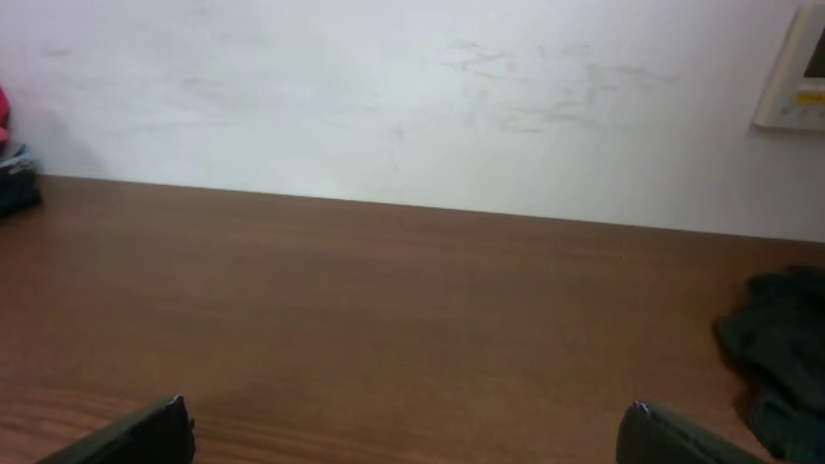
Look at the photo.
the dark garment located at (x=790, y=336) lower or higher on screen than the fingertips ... higher
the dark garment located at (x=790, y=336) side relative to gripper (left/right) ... right
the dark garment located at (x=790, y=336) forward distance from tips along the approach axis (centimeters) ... 22.7
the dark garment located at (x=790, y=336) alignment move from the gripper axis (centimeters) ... right: 30.2 / down: 13.7
